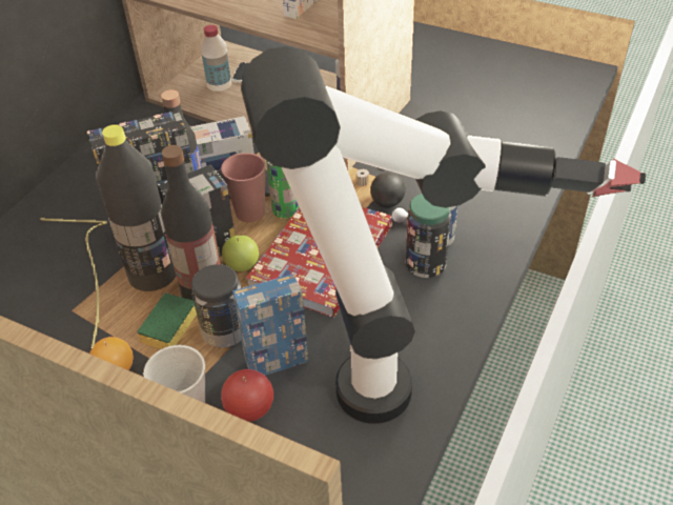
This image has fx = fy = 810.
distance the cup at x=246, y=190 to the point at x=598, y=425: 3.7 feet.
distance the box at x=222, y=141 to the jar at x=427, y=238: 1.6 feet.
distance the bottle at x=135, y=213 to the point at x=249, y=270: 0.8 feet.
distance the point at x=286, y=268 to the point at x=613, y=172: 2.0 feet.
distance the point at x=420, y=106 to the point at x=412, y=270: 1.7 feet.
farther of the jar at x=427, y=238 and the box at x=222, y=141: The box.
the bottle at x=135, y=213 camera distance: 4.2 feet.
